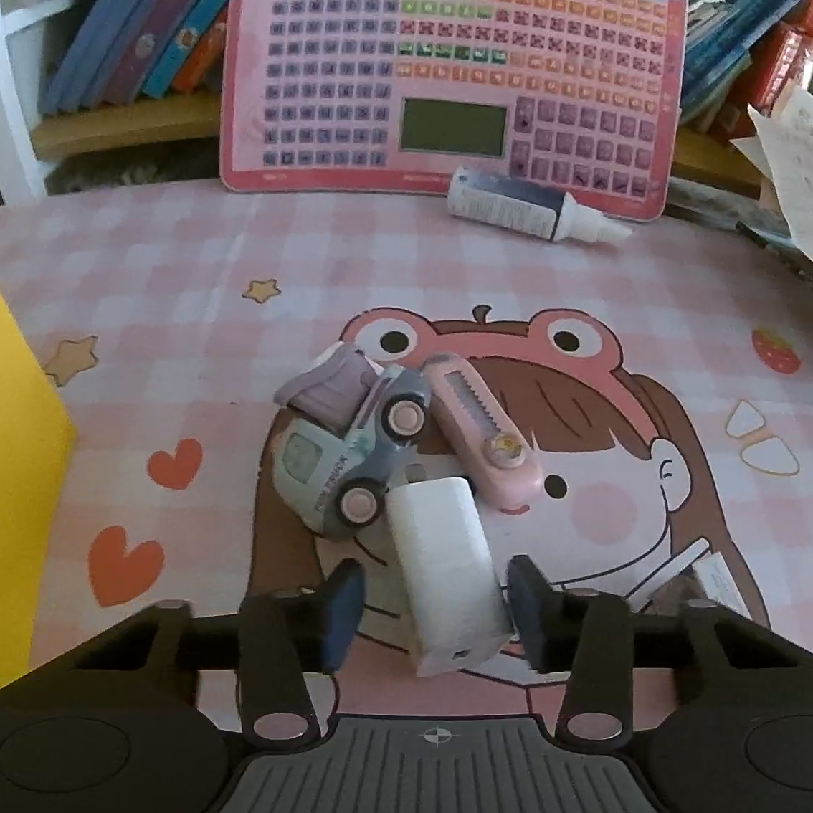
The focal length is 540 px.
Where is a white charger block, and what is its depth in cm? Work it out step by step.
Pixel: (449, 577)
Opposite edges: (401, 584), (492, 563)
Span in the image = √((492 - 401)² + (584 - 563)²) = 93 px
Physical span ≈ 2.6 cm
Distance from the camera = focal length · physical span / span in the image = 540 · 2.6 / 93 = 15.1 cm
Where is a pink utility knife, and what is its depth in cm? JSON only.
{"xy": [484, 434], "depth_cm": 20.5}
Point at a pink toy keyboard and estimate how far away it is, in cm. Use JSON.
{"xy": [453, 67], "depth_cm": 28.6}
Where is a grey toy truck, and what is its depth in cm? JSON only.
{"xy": [352, 439], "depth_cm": 15.9}
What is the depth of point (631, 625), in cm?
8.3
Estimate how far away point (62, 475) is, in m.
0.186
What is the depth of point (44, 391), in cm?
17.1
